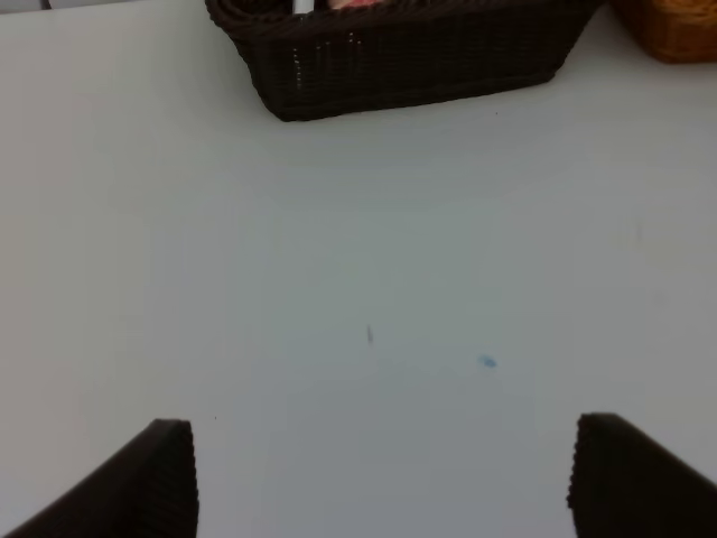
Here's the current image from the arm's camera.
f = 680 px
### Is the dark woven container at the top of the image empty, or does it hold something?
It holds something

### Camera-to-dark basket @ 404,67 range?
50.4 cm

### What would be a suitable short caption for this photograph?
Woven baskets at the edge of a pale tabletop

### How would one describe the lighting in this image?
Rather dim, with a soft sheen on the table

